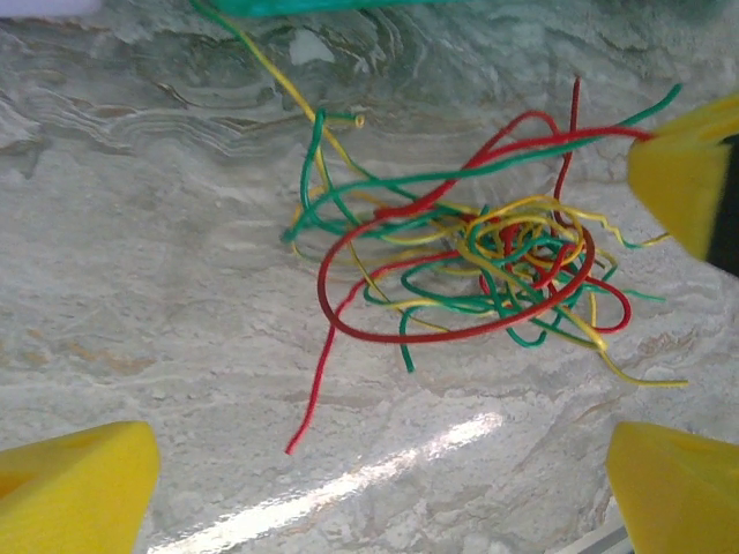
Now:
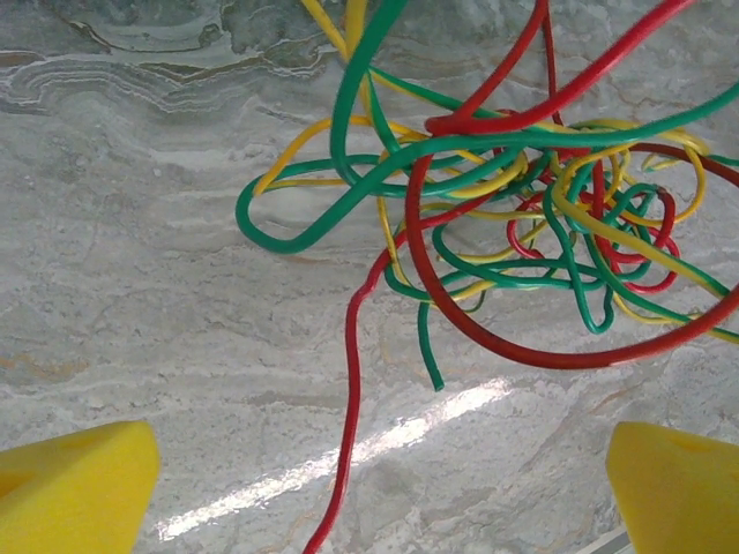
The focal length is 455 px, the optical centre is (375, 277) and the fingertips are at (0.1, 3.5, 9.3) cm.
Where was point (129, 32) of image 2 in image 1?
[203, 93]
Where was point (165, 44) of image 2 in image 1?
[230, 102]
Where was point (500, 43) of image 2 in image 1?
[497, 107]
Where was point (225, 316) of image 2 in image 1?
[268, 325]
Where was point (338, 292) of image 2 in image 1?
[361, 308]
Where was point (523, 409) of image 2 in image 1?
[516, 415]
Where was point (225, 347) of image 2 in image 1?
[267, 351]
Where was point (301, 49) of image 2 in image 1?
[338, 107]
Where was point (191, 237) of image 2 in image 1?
[243, 257]
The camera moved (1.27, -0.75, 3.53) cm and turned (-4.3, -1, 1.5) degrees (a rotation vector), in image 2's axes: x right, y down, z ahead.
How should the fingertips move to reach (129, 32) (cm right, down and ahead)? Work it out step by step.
In image 1: (203, 93)
Lens distortion: small
Without the rotation = (203, 93) rotated by (4.3, 1, -1.5) degrees = (201, 58)
Disparity in x = 201 - 129 = 72 px
Pixels from centre = 201 - 375 = -174 px
Depth = (focal length * move right - pixels from centre * move ahead) / disparity = (455 * 1.27 - (-174) * 3.53) / 72 = (577.85 - (-614.22)) / 72 = 1192.07 / 72 = 16.6 cm
Right of the camera = (x - centre x) * depth / focal length = (129 - 375) * 16.6 / 455 = -9.0 cm
Down from the camera = (y - centre y) * depth / focal length = (32 - 277) * 16.6 / 455 = -8.9 cm
From the fingertips = (right, down, depth) - fingertips = (-9.0, -8.9, 16.6) - (0.1, 3.5, 9.3) = (-9.1, -12.4, 7.3) cm
Between the fingers? no
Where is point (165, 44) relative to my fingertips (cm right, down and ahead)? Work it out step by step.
In image 1: (230, 102)
Lens distortion: small
Without the rotation = (230, 102) rotated by (4.3, 1, -1.5) degrees = (229, 67)
Disparity in x = 229 - 165 = 64 px
Pixels from centre = 229 - 375 = -146 px
Depth = (focal length * move right - pixels from centre * move ahead) / disparity = (455 * 1.27 - (-146) * 3.53) / 64 = (577.85 - (-515.38)) / 64 = 1093.23 / 64 = 17.1 cm
Right of the camera ~ -7.9 cm
Down from the camera ~ -9.0 cm
From the fingertips = (right, down, depth) - fingertips = (-7.9, -9.0, 17.1) - (0.1, 3.5, 9.3) = (-8.0, -12.5, 7.8) cm
Between the fingers? no
